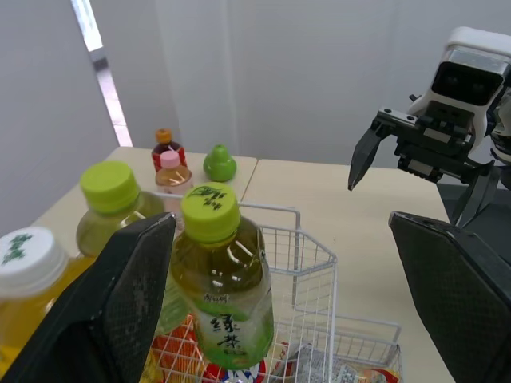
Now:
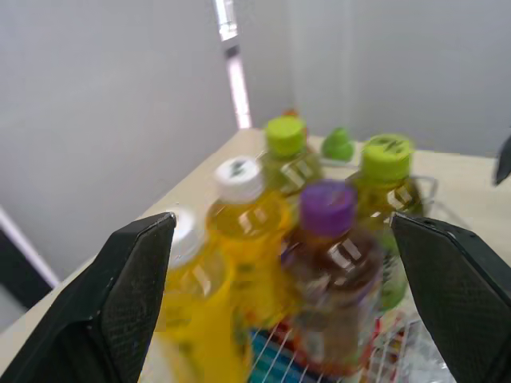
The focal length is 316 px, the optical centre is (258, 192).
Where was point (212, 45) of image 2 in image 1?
[73, 56]
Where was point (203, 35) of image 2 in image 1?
[58, 45]
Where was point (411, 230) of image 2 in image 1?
on the gripper
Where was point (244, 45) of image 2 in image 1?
[112, 59]
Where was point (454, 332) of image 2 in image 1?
on the gripper
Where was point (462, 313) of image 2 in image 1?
on the gripper
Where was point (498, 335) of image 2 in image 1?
on the gripper
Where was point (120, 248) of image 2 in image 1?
on the gripper
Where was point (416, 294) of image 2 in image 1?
on the gripper
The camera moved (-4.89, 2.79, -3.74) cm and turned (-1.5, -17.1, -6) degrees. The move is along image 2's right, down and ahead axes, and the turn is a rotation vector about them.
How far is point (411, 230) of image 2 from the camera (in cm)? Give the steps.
Match in image 1: it moves with the camera, so can't triangulate
Estimated depth: about 9.2 cm
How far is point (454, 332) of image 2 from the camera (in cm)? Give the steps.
Match in image 1: it moves with the camera, so can't triangulate
Estimated depth: about 7.1 cm
